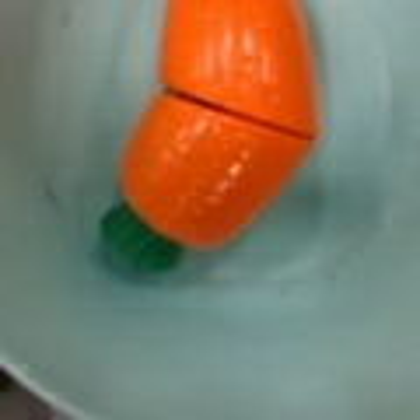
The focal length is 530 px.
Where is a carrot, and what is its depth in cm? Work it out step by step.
Pixel: (236, 117)
Edge pixels: (143, 112), (301, 160)
Size in pixels = sqrt((301 - 143)^2 + (160 - 112)^2) = 165 px
Real size: about 3.4 cm
Depth = focal length * real size / size in pixels = 530 * 3.4 / 165 = 10.9 cm
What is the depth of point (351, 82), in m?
0.14
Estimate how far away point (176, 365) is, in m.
0.12
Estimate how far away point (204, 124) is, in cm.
10.2
